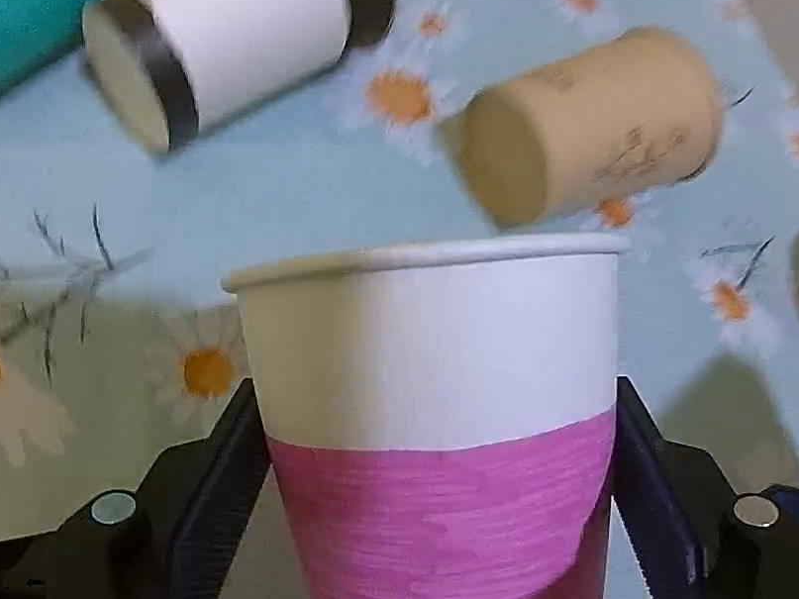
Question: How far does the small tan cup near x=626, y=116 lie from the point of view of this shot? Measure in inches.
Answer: I'd estimate 8.1 inches.

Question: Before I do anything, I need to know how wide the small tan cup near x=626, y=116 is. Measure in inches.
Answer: 2.1 inches, roughly.

